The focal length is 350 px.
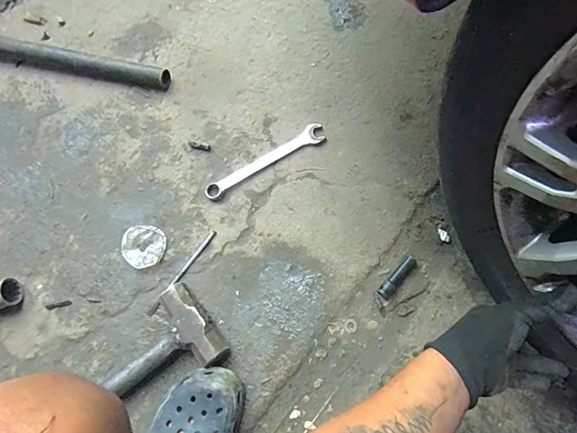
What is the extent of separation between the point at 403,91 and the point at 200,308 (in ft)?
1.651

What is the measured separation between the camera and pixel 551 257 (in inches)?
12.38

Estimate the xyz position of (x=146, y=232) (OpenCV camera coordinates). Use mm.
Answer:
(-235, 26, 602)

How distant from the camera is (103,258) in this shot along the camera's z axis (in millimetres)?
600

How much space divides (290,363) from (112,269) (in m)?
0.326

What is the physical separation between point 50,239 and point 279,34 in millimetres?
546

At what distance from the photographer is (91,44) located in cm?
72.7

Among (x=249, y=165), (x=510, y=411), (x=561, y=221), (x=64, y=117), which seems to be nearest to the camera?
(x=561, y=221)

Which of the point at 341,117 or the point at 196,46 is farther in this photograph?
the point at 196,46

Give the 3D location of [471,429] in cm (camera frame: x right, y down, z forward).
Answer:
(25.1, 29.1, 47.3)

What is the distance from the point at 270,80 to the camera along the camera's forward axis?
65.8 centimetres

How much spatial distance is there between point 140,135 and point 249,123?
200mm

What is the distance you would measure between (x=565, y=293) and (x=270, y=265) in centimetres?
38.4

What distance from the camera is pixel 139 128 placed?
661 mm

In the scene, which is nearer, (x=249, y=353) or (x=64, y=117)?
(x=249, y=353)

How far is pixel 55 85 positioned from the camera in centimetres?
69.8

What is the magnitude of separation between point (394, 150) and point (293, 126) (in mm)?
181

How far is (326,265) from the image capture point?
560 millimetres

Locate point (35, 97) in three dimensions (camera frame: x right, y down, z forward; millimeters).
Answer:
(-479, -225, 696)

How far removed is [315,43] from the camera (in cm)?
66.5

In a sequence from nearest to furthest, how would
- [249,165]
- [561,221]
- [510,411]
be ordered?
1. [561,221]
2. [510,411]
3. [249,165]

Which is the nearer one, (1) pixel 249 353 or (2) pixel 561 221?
(2) pixel 561 221

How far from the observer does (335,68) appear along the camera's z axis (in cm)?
64.8
